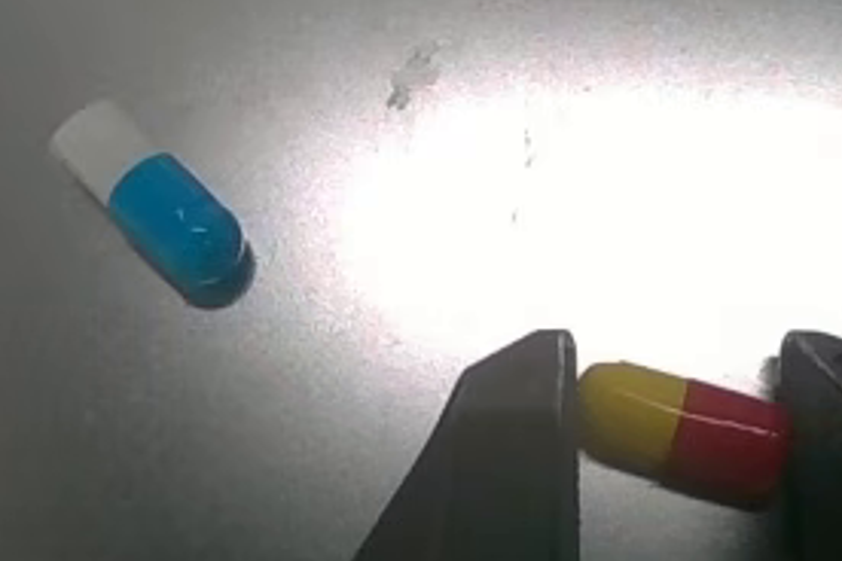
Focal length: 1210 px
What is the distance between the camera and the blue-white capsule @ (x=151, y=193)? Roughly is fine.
0.11 m.
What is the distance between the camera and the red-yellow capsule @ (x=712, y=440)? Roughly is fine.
0.10 m.
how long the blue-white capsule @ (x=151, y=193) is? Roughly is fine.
0.02 m.
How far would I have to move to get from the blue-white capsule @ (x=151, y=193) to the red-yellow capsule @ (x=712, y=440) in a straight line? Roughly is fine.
0.05 m.
